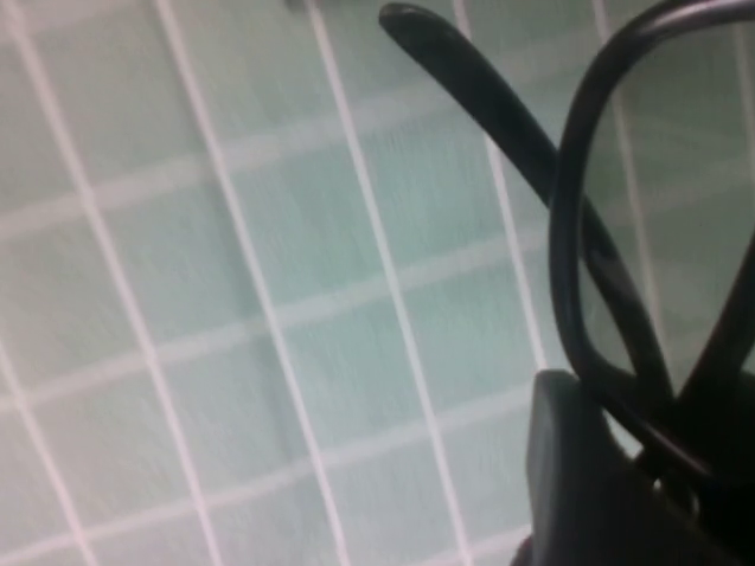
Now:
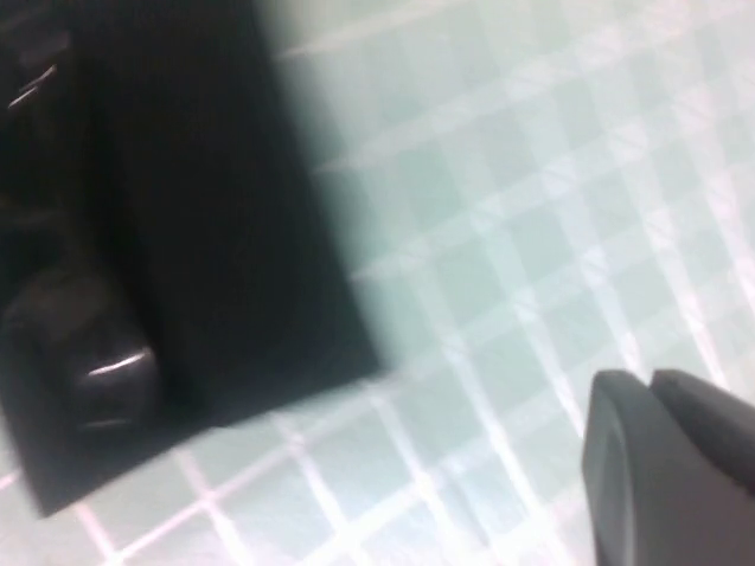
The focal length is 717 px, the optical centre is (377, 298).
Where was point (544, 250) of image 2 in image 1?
out of view
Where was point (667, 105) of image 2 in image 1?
out of view
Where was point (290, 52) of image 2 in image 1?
out of view
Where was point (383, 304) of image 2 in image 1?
out of view
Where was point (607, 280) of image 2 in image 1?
out of view
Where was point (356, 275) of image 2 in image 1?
out of view
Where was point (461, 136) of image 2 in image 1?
out of view
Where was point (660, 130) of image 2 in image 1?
out of view
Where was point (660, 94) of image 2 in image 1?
out of view
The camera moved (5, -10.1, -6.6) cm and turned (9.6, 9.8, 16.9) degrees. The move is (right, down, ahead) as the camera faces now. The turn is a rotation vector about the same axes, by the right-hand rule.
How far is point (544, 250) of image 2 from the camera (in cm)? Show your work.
Same point in image 1: out of view, so can't triangulate
Depth ≈ 34.6 cm
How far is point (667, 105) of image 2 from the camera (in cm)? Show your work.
Same point in image 1: out of view, so can't triangulate
Depth ≈ 36.5 cm
